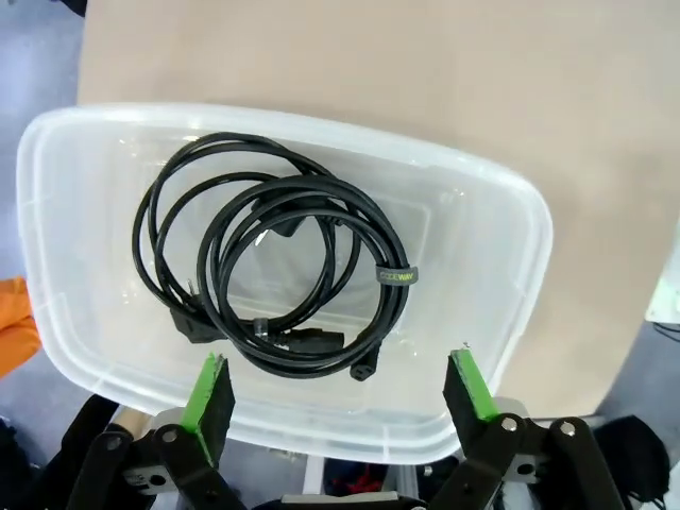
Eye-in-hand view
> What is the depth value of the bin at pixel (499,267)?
9in
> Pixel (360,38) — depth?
10in
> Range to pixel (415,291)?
13in
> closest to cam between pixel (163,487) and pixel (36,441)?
pixel (163,487)
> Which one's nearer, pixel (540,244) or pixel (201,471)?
pixel (201,471)
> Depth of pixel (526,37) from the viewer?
10in
